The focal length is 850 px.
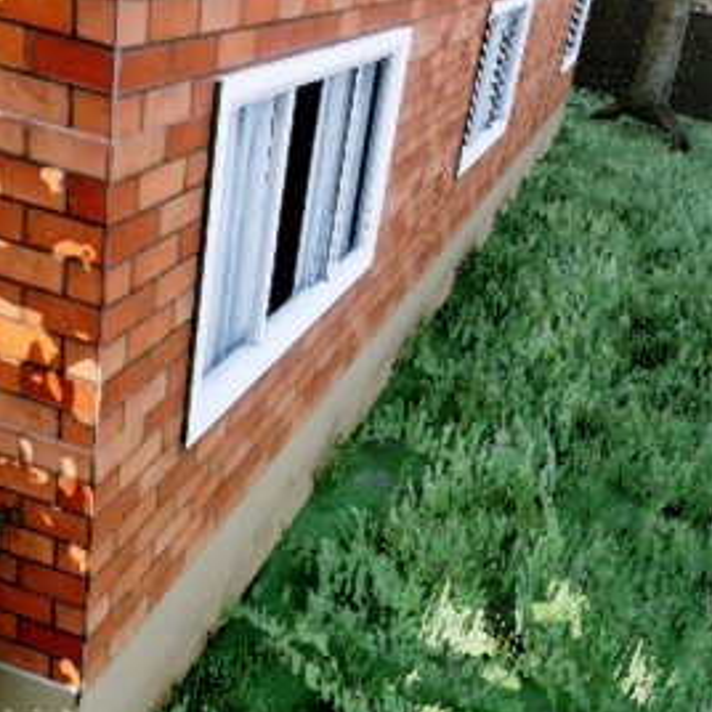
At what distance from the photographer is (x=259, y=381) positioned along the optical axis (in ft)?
13.1

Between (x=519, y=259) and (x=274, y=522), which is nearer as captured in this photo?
(x=274, y=522)

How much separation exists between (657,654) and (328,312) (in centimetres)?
253

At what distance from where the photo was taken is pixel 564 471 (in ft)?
18.8

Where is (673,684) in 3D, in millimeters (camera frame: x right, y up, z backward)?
(1699, -1706, -4552)

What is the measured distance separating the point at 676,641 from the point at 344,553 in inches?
72.5

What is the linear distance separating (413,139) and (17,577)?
318cm

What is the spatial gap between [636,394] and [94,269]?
4.90 meters

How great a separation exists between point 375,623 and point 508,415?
229 centimetres

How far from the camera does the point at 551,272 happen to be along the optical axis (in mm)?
8196

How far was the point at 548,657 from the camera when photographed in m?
4.63

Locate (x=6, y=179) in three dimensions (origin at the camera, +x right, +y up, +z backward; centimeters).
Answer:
(-94, 51, -251)

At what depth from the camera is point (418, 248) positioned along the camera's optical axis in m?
6.26

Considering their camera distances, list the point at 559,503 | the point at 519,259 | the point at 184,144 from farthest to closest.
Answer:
the point at 519,259 > the point at 559,503 > the point at 184,144

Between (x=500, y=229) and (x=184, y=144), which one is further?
(x=500, y=229)

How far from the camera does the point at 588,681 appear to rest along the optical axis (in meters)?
4.20

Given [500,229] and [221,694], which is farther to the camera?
[500,229]

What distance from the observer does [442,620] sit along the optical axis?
4.54m

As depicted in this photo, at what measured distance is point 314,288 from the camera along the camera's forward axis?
439cm

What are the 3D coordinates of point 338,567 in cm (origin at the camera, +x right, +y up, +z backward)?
(-4, -109, -484)

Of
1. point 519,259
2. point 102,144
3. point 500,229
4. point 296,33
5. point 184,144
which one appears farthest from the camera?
point 500,229

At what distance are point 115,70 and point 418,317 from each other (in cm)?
504

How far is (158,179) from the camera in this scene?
8.53 feet
